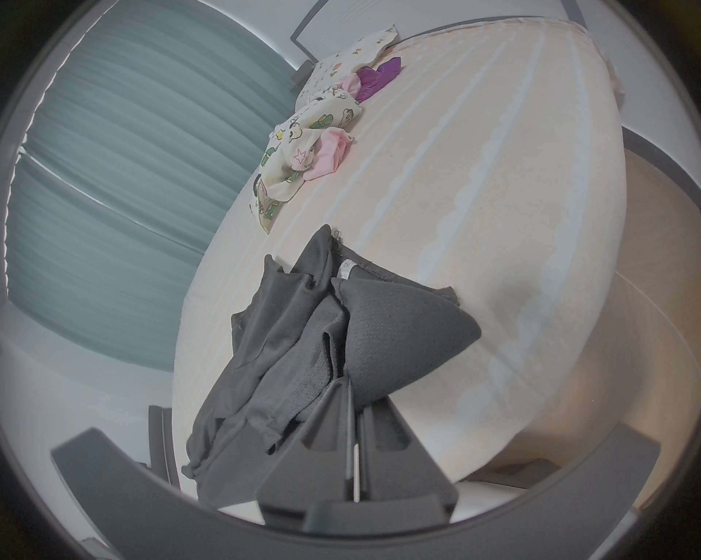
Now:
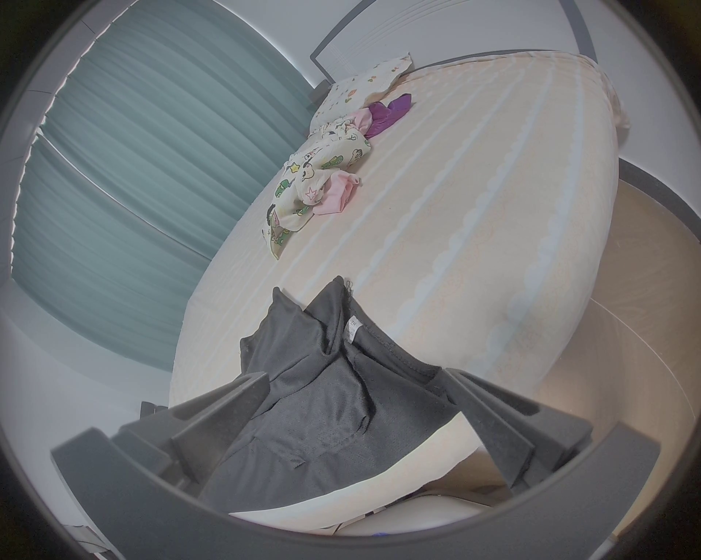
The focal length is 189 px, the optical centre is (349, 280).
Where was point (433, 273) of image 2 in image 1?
[456, 209]
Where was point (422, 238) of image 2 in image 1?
[435, 176]
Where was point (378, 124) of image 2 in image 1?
[367, 88]
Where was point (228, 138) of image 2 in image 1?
[212, 128]
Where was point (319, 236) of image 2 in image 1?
[312, 200]
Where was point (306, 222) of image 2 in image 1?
[297, 190]
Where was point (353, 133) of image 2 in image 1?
[342, 93]
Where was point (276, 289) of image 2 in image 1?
[267, 257]
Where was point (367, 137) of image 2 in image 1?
[357, 100]
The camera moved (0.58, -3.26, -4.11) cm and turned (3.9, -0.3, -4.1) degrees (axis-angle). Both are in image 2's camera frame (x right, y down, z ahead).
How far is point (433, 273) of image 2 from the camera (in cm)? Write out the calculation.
Match in image 1: (456, 209)
Lens distortion: too large to triangulate
Depth by eye ≈ 17.1 cm
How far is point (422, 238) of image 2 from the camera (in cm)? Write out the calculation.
Match in image 1: (435, 176)
Lens distortion: too large to triangulate
Depth by eye ≈ 19.7 cm
